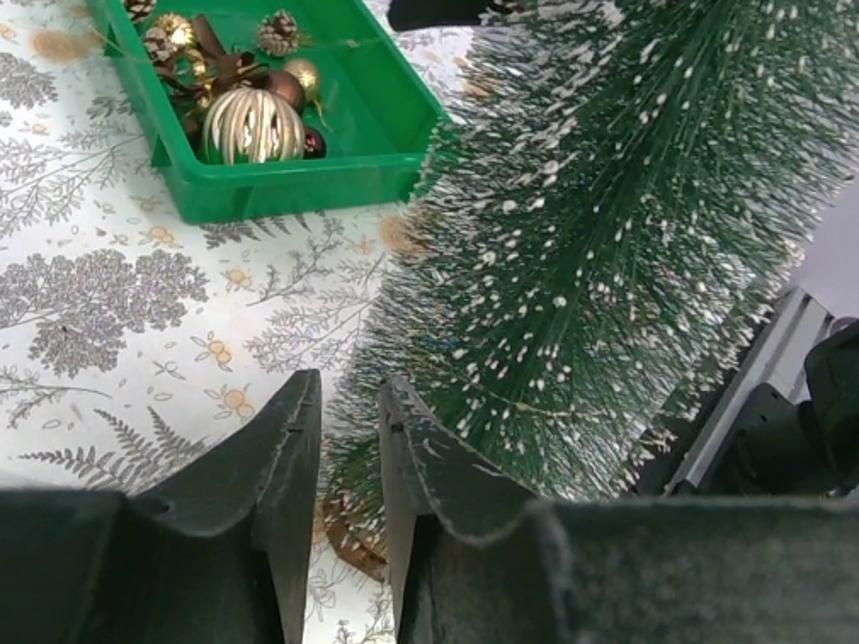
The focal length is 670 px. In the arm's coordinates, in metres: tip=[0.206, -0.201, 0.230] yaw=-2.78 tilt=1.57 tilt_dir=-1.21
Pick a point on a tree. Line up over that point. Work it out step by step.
Tree: pixel (626, 194)
Where the gripper would land: (178, 632)
Offset right in the picture ≈ 0.050 m
Offset up in the picture ≈ 0.036 m
Picture right, in the arm's axes = (cos(yaw), sin(yaw)) = (cos(-2.78), sin(-2.78)) = (-0.935, -0.354)
Picture up, in the arm's axes = (-sin(yaw), cos(yaw)) = (0.354, -0.935)
Move = offset right · picture right + offset up · picture up = 0.050 · (-0.935, -0.354) + 0.036 · (0.354, -0.935) = (-0.034, -0.051) m
Goal = tip + move = (0.206, -0.201) + (-0.034, -0.051) = (0.172, -0.252) m
Distance to move = √((-0.034)² + (-0.051)²) = 0.061 m
Lined up before moving (within 0.02 m)? 0.061 ≥ 0.02, so no
